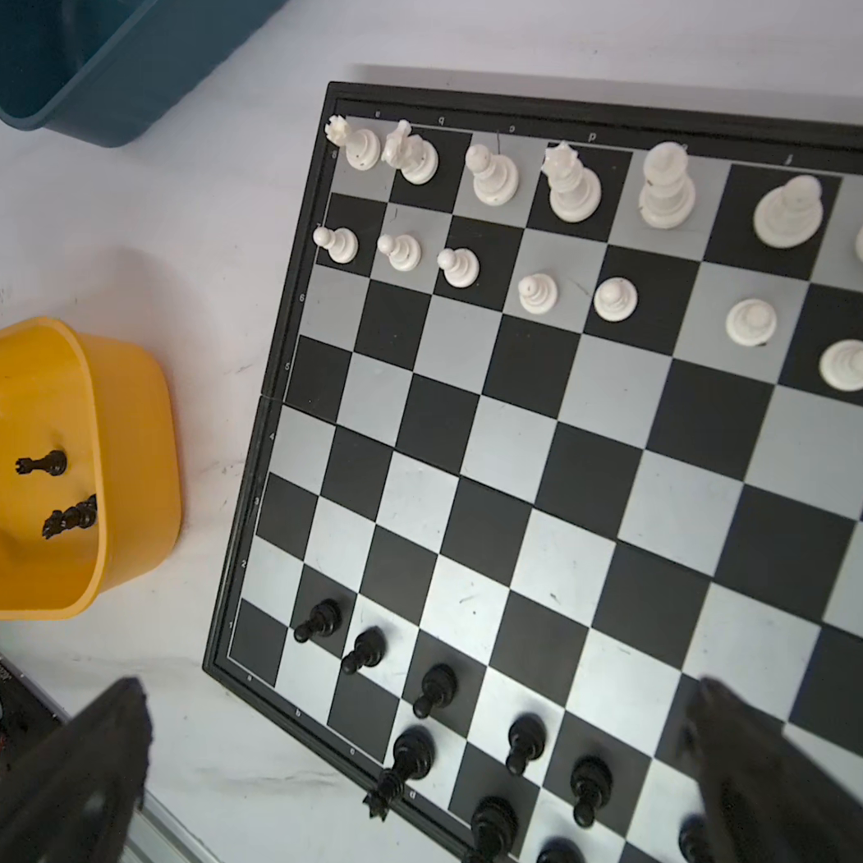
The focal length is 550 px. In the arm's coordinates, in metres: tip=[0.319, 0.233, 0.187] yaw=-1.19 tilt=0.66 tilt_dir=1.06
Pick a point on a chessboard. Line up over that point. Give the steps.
Chessboard: pixel (566, 506)
Where the gripper would land: (568, 534)
Offset right in the image ≈ 0.000 m
Offset up in the image ≈ 0.012 m
Image right, in the arm's axes = (cos(yaw), sin(yaw)) = (cos(-1.19), sin(-1.19)) = (0.372, -0.928)
Image up, in the arm's axes = (-sin(yaw), cos(yaw)) = (0.928, 0.372)
Move = offset right * image right + offset up * image up = 0.000 * (0.372, -0.928) + 0.012 * (0.928, 0.372) = (0.011, 0.004) m
New position = tip + move = (0.319, 0.233) + (0.011, 0.004) = (0.330, 0.237) m
Distance to move = sqrt(0.011^2 + 0.004^2) = 0.012 m
Lined up already (within 0.02 m)? 0.012 < 0.02, so yes
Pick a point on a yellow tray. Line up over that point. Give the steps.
Yellow tray: pixel (46, 389)
Where the gripper would land: (568, 534)
Offset right in the image ≈ -0.391 m
Offset up in the image ≈ 0.065 m
Image right, in the arm's axes = (cos(yaw), sin(yaw)) = (cos(-1.19), sin(-1.19)) = (0.372, -0.928)
Image up, in the arm's axes = (-sin(yaw), cos(yaw)) = (0.928, 0.372)
Move = offset right * image right + offset up * image up = -0.391 * (0.372, -0.928) + 0.065 * (0.928, 0.372) = (-0.085, 0.387) m
New position = tip + move = (0.319, 0.233) + (-0.085, 0.387) = (0.234, 0.620) m
Distance to move = sqrt((-0.085)^2 + 0.387^2) = 0.396 m
Lined up already (within 0.02 m)? 0.396 >= 0.02, so no
